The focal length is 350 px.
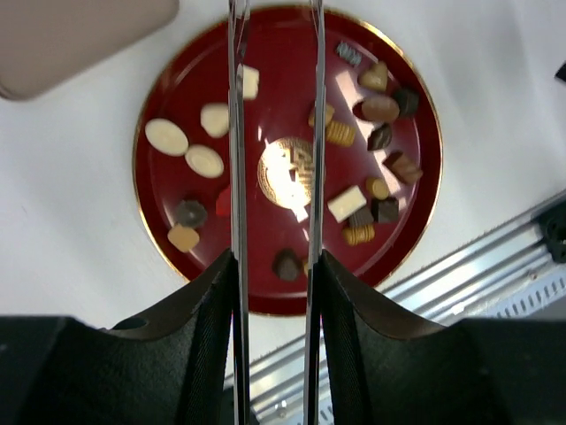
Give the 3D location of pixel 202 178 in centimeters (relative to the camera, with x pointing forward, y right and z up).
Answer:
(34.8, -8.2, 3.6)

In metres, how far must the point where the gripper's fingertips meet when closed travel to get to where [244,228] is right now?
0.219

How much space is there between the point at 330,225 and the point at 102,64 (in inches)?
10.64

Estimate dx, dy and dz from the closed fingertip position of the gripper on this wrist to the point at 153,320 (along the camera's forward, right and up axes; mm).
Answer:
(-75, -25, -4)

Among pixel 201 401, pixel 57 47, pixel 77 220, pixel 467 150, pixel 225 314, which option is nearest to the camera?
pixel 201 401

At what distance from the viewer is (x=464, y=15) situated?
0.343 meters

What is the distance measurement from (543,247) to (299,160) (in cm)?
31.9

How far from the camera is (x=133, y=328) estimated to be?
6.8 cm

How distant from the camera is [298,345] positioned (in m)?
0.410

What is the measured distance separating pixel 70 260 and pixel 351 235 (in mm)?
293

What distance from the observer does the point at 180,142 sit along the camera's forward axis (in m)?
0.323

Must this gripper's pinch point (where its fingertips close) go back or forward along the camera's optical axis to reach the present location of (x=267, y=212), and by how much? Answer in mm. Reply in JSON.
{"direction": "forward", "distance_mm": 215}

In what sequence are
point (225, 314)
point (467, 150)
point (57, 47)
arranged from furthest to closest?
point (467, 150) → point (57, 47) → point (225, 314)

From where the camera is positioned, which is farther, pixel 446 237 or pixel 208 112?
pixel 446 237

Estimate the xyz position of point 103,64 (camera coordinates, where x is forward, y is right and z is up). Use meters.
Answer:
(0.316, -0.166, 0.138)

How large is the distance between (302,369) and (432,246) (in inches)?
8.39

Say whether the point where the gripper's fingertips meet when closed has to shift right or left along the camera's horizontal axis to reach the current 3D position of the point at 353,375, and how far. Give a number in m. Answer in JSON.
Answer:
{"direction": "right", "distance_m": 0.018}

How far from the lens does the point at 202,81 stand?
0.327m

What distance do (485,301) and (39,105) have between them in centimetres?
52.9

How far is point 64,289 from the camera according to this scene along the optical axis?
36.1 cm

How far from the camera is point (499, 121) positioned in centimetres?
37.4

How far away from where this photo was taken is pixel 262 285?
382 millimetres

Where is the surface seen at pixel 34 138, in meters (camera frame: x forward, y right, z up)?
(0.324, -0.236, 0.072)

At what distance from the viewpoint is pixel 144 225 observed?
32.9 centimetres

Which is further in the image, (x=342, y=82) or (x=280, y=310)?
(x=280, y=310)

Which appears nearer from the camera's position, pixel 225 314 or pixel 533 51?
pixel 225 314

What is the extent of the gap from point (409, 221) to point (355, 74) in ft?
0.539
